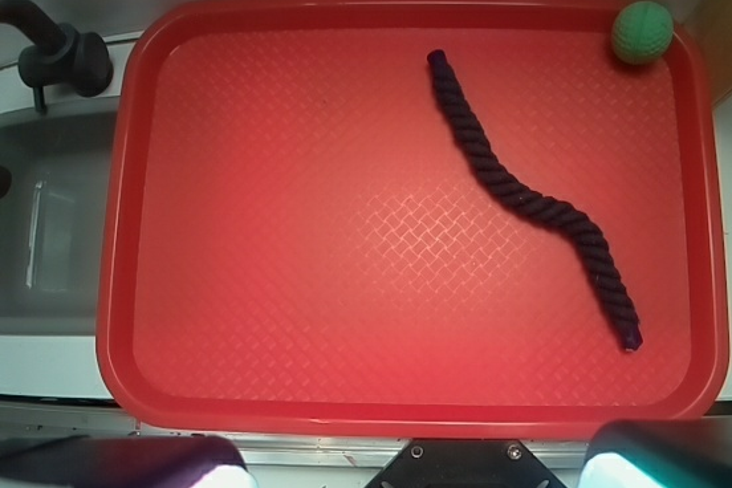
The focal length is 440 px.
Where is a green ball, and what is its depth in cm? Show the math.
Pixel: (643, 32)
Edges: (611, 33), (672, 33)
Span in the image = 672 − 611 = 61 px
Actual span ≈ 4.0 cm
Depth = focal length × actual span ÷ span in the image = 440 × 4.0 ÷ 61 = 28.9 cm
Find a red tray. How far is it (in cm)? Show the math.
Pixel: (267, 394)
Edges: (107, 212), (719, 218)
Span in the image = √((719 − 107)² + (218 − 212)²) = 612 px
Actual span ≈ 41.4 cm
Depth = focal length × actual span ÷ span in the image = 440 × 41.4 ÷ 612 = 29.8 cm
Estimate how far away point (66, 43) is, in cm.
28.0
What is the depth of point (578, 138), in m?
0.300
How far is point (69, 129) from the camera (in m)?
0.316
